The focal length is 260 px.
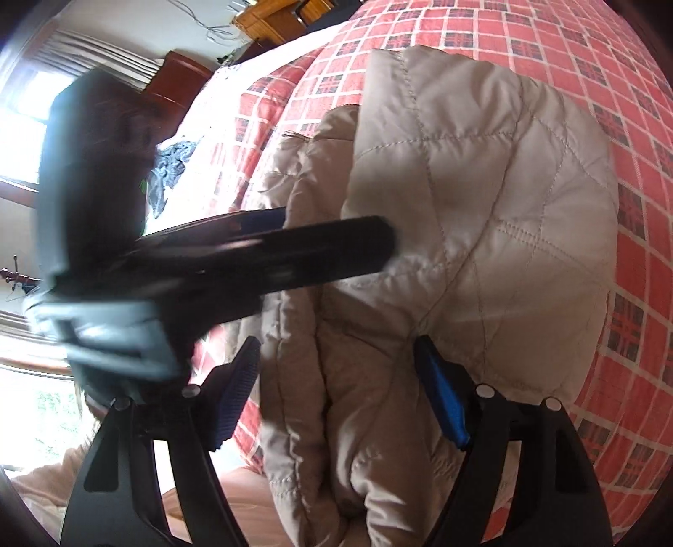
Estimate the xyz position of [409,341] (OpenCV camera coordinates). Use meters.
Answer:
(0.033, 0.029, 0.113)

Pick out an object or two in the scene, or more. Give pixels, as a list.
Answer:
- dark wooden headboard (176, 75)
- lighter wooden desk (269, 16)
- window (25, 122)

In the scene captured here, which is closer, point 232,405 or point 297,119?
point 232,405

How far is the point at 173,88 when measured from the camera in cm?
167.1

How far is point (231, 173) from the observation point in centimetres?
43.4

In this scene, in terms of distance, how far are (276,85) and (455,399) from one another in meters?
0.56

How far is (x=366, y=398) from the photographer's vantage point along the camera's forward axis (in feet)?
0.32

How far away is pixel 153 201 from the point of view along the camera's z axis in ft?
5.00

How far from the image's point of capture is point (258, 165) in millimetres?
396

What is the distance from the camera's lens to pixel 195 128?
1.47 m

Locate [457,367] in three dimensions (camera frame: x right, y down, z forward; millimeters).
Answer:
(45, 33, 86)

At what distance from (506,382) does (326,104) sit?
1.304 ft

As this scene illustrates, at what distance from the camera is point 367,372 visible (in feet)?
0.35

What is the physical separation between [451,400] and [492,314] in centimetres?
4.5

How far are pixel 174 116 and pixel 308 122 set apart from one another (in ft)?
8.61

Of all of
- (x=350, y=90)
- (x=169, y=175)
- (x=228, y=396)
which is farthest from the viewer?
(x=169, y=175)

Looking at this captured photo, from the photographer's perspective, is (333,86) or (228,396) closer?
(228,396)

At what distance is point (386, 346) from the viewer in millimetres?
114
